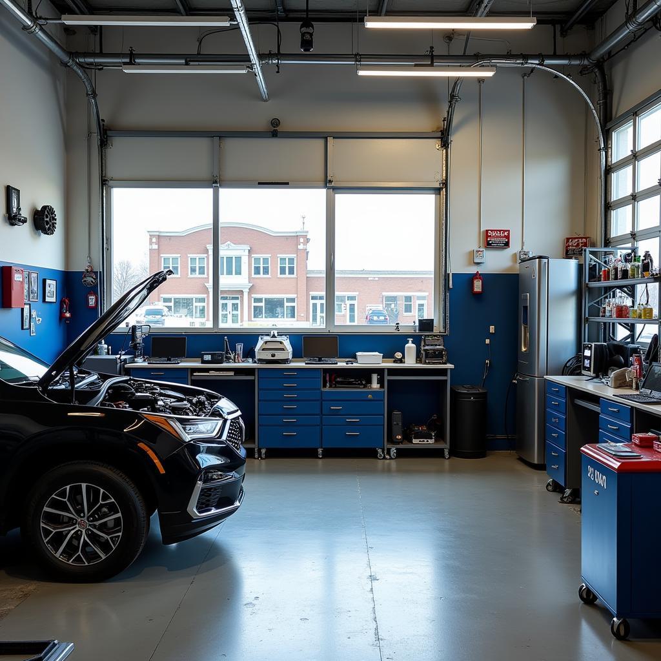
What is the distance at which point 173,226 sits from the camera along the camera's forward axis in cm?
676

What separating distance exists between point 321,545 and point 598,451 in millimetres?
1792

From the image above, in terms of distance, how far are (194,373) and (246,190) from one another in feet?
7.28

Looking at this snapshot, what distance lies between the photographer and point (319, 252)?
6.74 metres

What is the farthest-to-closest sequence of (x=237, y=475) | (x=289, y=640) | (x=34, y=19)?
(x=34, y=19), (x=237, y=475), (x=289, y=640)

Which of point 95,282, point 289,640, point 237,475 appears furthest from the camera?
point 95,282

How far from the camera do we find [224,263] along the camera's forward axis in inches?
265

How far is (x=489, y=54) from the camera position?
21.2ft

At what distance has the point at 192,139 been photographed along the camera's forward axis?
670cm

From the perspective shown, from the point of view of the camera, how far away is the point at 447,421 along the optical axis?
6.16 meters

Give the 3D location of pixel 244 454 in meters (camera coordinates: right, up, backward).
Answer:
(-0.54, -0.79, -3.68)

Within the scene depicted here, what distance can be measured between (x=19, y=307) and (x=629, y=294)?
5867 millimetres

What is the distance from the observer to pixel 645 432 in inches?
147

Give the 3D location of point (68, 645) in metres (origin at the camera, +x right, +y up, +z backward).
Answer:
(-0.94, -1.13, -2.08)

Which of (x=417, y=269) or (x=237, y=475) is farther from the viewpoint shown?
(x=417, y=269)

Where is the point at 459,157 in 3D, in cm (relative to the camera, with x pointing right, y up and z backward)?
(150, 200, -670)

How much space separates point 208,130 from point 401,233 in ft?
8.34

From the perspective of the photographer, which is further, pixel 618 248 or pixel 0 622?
pixel 618 248

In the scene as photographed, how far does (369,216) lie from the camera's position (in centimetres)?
677

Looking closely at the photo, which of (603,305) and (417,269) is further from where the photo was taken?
(417,269)

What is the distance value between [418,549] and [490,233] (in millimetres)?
4107

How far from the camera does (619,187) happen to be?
242 inches

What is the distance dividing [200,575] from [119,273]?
14.6ft
